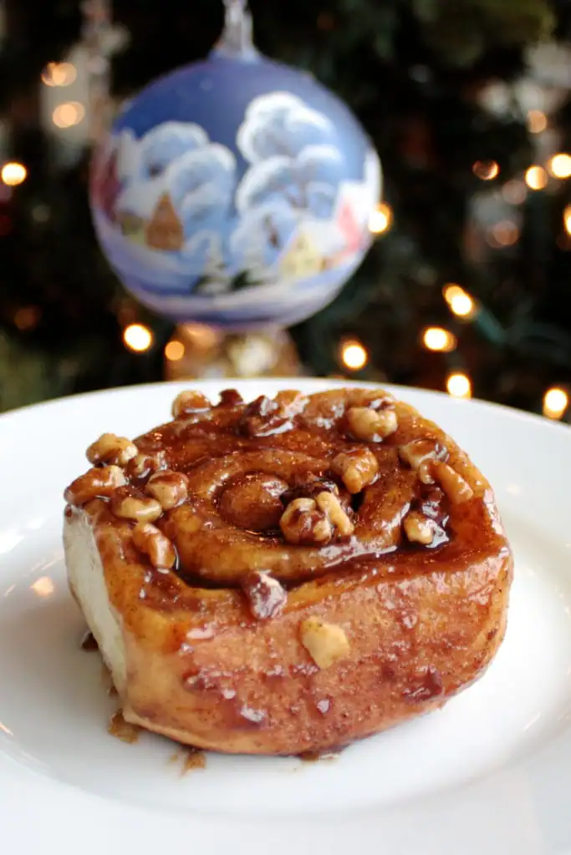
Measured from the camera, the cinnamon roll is 26cm away.
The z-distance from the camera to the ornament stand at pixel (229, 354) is 46cm.
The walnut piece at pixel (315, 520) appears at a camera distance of 26cm.
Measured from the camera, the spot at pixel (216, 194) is 38cm away.
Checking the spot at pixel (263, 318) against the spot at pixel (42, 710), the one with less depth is the spot at pixel (42, 710).
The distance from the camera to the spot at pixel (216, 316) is 41cm.
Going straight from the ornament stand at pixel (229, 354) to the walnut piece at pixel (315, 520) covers 20cm.
